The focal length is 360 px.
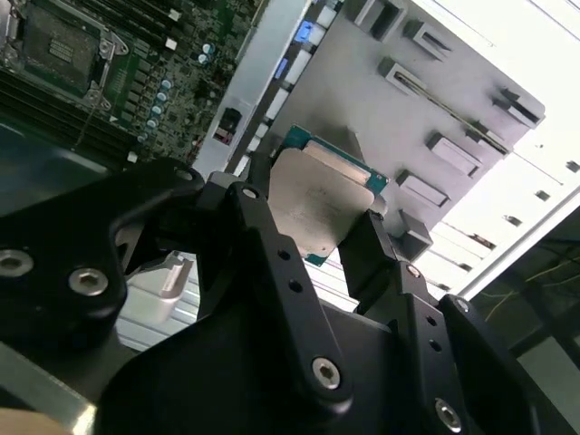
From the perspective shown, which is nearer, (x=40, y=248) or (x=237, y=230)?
(x=40, y=248)

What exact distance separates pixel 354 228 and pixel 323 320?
3.17 inches

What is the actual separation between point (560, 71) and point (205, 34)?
32.4 centimetres

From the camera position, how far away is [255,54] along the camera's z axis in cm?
17.0

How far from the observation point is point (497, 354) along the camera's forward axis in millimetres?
93

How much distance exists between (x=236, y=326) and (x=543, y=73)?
0.39m

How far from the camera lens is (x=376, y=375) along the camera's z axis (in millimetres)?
76

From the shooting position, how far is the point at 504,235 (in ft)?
1.39

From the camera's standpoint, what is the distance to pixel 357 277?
0.440 ft

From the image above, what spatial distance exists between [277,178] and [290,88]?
0.23m

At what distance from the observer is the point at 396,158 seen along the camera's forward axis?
1.212 feet

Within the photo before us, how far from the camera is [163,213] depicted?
0.316 feet

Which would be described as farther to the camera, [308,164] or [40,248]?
[308,164]

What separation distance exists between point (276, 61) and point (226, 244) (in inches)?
4.33

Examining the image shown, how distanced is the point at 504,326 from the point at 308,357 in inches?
76.62

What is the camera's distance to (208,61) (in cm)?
31.0

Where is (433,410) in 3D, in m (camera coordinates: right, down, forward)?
(0.027, 0.036, 0.065)

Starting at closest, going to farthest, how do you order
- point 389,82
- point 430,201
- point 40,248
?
1. point 40,248
2. point 389,82
3. point 430,201

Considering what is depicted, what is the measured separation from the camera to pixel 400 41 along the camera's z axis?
0.31 metres

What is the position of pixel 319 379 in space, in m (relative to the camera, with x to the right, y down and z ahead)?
(0.005, 0.028, 0.060)

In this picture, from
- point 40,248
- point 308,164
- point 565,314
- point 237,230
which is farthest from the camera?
point 565,314

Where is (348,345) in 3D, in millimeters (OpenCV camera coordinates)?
(13, 29, 79)

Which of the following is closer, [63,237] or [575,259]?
[63,237]
